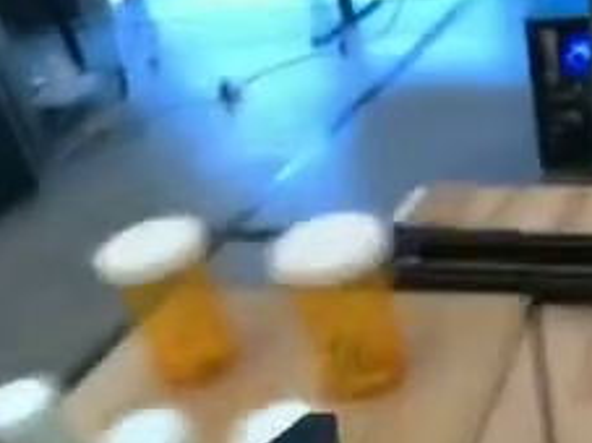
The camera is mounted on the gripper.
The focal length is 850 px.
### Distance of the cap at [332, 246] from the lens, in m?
0.326

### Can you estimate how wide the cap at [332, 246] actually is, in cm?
4.6

